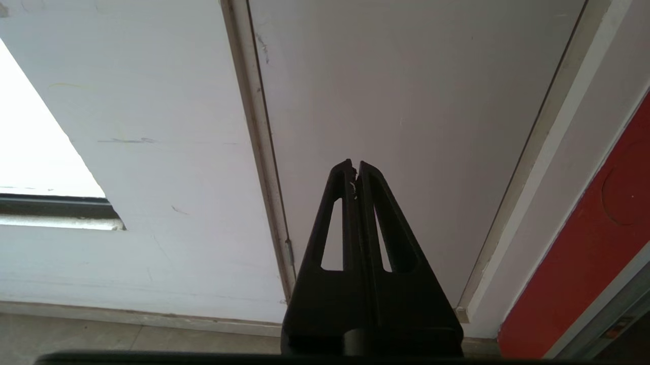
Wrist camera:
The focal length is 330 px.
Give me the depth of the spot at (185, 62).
It's 56.2 cm away.
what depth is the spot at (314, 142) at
That's 67.6 cm.
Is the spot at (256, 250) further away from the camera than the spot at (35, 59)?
Yes.
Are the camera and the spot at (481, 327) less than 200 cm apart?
Yes.
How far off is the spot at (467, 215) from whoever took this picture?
It's roughly 76.5 cm from the lens.
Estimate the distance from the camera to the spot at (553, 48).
51.6 cm from the camera.
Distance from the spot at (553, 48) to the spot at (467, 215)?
Best guess: 37.8 cm.
